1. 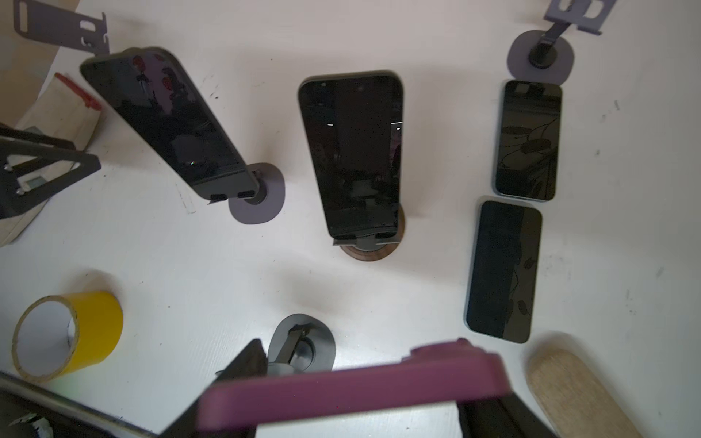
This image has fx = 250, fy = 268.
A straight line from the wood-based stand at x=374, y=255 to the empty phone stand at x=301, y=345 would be 0.134 m long.
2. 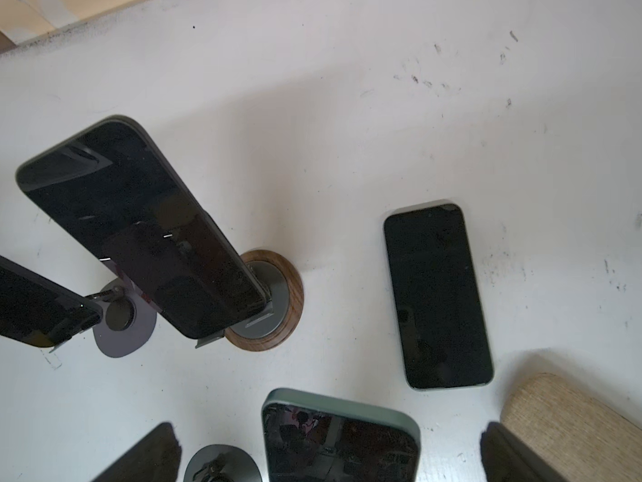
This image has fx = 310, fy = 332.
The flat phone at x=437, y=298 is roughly 0.070 m across.
